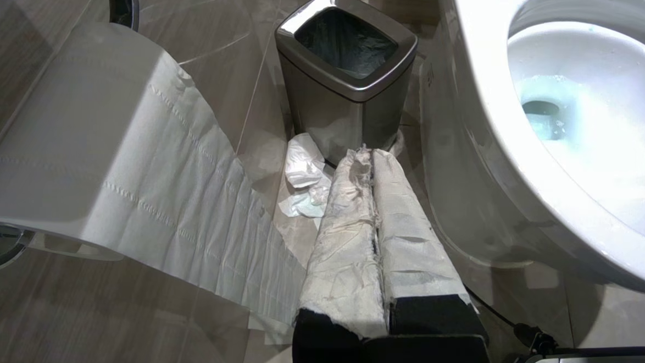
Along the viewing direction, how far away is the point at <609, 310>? 65 cm
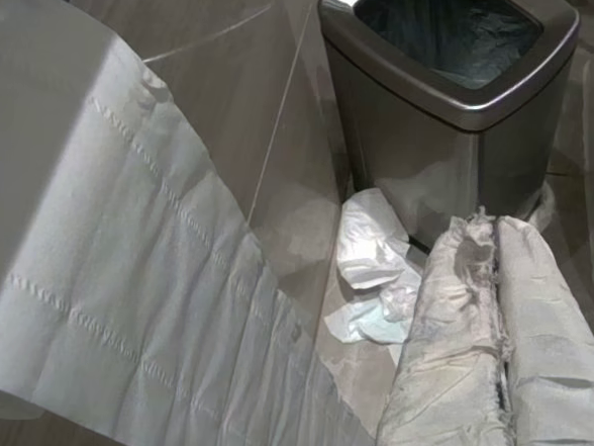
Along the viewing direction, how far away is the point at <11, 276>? 17 cm
